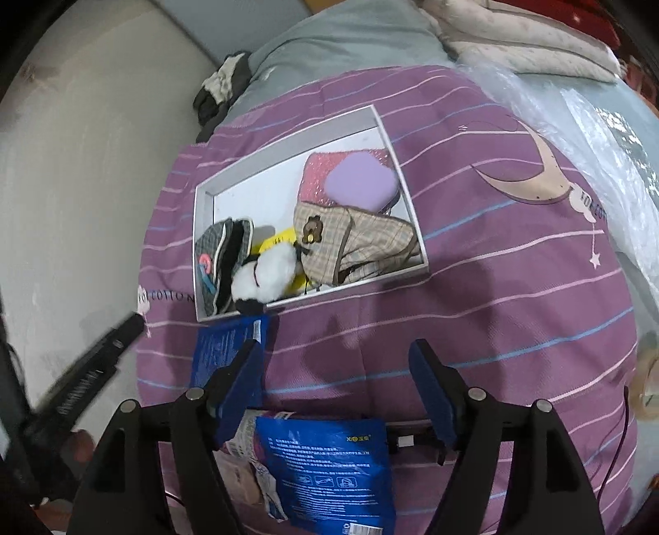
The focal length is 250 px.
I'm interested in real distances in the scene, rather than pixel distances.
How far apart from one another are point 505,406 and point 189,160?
0.56 m

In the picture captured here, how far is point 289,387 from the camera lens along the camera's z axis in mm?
212

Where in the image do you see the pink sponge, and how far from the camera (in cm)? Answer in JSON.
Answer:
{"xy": [317, 177], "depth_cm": 25.9}

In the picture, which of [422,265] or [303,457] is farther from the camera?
[422,265]

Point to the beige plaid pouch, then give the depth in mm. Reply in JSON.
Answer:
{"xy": [358, 243], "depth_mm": 204}

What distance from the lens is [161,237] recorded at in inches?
13.59

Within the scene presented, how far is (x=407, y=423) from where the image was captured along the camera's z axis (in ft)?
0.55

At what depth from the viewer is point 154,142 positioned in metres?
0.48

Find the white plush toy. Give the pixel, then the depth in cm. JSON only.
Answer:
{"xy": [268, 274], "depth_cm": 21.8}

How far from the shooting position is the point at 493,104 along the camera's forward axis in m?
0.19

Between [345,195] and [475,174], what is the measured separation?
0.12m

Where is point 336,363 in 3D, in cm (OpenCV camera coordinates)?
(0.1, 7.4, 20.4)

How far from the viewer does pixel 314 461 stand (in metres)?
0.14

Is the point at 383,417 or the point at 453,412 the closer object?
the point at 453,412

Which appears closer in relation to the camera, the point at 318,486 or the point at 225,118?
the point at 318,486

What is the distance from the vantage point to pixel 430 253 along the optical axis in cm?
22.1

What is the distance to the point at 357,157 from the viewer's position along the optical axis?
0.745ft

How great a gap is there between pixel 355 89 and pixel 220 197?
25.8 centimetres

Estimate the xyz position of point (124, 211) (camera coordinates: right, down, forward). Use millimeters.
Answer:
(-483, -148, 412)

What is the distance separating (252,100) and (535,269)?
0.60 metres
